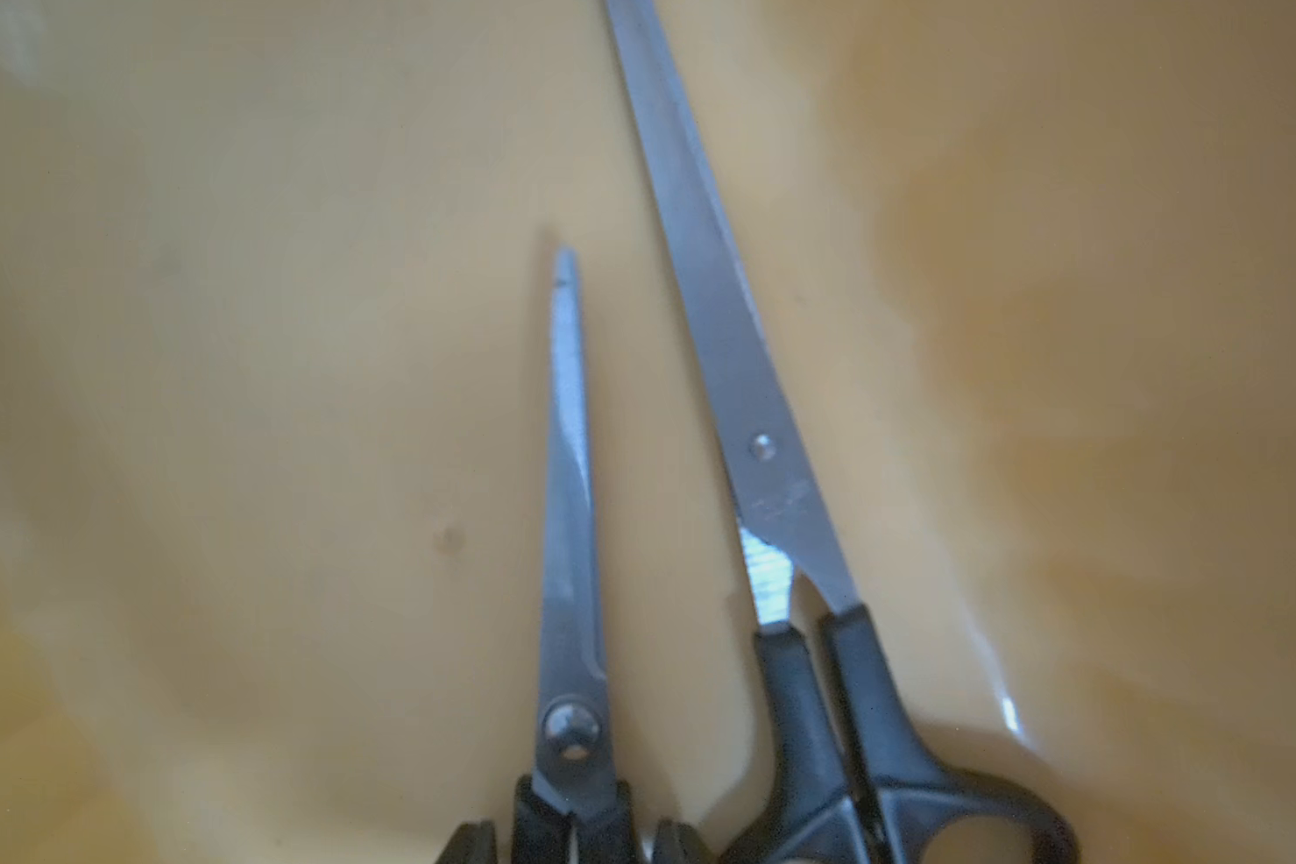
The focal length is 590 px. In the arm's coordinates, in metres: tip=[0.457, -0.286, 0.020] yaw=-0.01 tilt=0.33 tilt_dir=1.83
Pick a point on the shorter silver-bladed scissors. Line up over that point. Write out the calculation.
Shorter silver-bladed scissors: pixel (572, 552)
Going straight down, the gripper lands at: (582, 838)
Offset right in the picture: about 0.000 m
Offset up in the picture: about 0.045 m
Picture right, in the arm's axes = (cos(yaw), sin(yaw)) = (cos(-0.01), sin(-0.01)) = (1.000, -0.010)
Picture up, in the arm's axes = (-sin(yaw), cos(yaw)) = (0.010, 1.000)
Move = offset right * picture right + offset up * picture up = 0.000 * (1.000, -0.010) + 0.045 * (0.010, 1.000) = (0.000, 0.045) m
New position = tip + move = (0.457, -0.286) + (0.000, 0.045) = (0.457, -0.241) m
Distance to move = sqrt(0.000^2 + 0.045^2) = 0.045 m
Lined up to begin with (within 0.02 m)? 0.045 >= 0.02, so no
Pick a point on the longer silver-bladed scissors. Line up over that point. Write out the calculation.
Longer silver-bladed scissors: pixel (740, 387)
Going straight down, the gripper lands at: (582, 838)
Offset right in the picture: about 0.022 m
Offset up in the picture: about 0.066 m
Picture right, in the arm's axes = (cos(yaw), sin(yaw)) = (cos(-0.01), sin(-0.01)) = (1.000, -0.010)
Picture up, in the arm's axes = (-sin(yaw), cos(yaw)) = (0.010, 1.000)
Move = offset right * picture right + offset up * picture up = 0.022 * (1.000, -0.010) + 0.066 * (0.010, 1.000) = (0.023, 0.066) m
New position = tip + move = (0.457, -0.286) + (0.023, 0.066) = (0.480, -0.220) m
Distance to move = sqrt(0.023^2 + 0.066^2) = 0.070 m
Lined up to begin with (within 0.02 m)? 0.070 >= 0.02, so no
